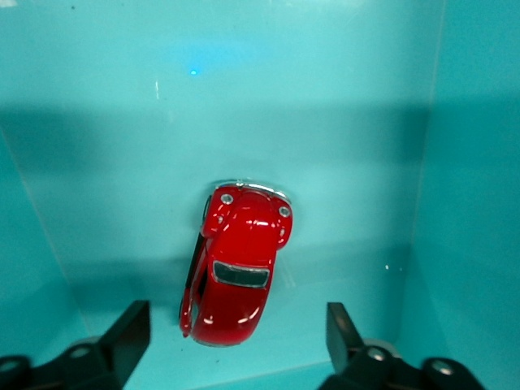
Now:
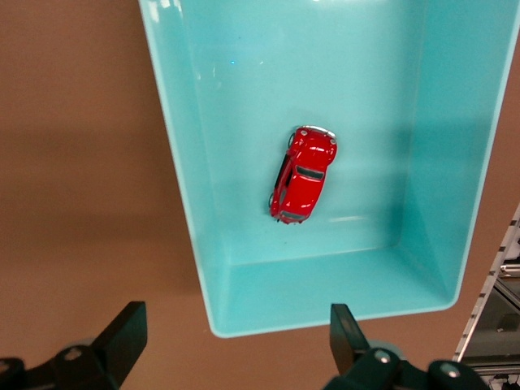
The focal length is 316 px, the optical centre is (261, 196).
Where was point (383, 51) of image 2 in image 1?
[374, 40]
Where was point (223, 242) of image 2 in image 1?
hidden
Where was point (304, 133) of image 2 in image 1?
[227, 200]
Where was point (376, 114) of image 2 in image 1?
[362, 156]
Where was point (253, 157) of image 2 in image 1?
[142, 237]
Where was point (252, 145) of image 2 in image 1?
[136, 218]
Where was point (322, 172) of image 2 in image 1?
[267, 269]
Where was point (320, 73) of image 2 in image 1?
[255, 82]
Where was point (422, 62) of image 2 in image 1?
[445, 61]
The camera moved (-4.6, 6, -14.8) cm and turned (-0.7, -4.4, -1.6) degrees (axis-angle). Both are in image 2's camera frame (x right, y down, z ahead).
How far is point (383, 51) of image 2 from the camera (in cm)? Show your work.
In image 1: (374, 40)
Lens distortion: small
Corrected for the turn = (374, 40) rotated by (0.7, 4.4, 1.6) degrees = (408, 34)
Parallax in x = 408 - 383 = 25 px
Pixels from centre = 408 - 261 = 147 px
Depth = (focal length × move right - pixels from centre × move ahead) / parallax = (316 × (-4.6) - 147 × (-14.8)) / 25 = (-1453.6 - (-2175.6)) / 25 = 722 / 25 = 28.9 cm
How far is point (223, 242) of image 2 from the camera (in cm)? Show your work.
In image 1: hidden, so can't triangulate
Depth ≈ 36.9 cm
